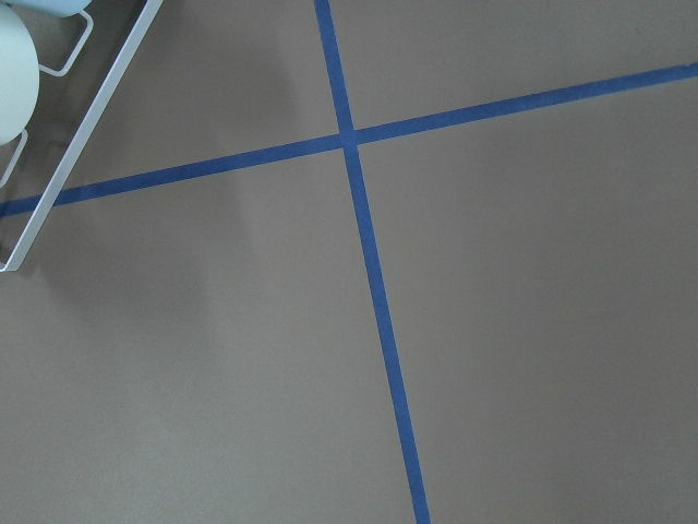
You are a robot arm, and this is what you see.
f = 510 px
the point at x=86, y=278 depth value (cm)	35.1
the point at x=405, y=69 distance to camera (cm)	34.3
real distance the point at x=405, y=69 to the point at x=675, y=298 (cm)	24.4
the point at x=145, y=241 distance from lens (cm)	35.0
the point at x=675, y=298 depth from viewpoint (cm)	35.0
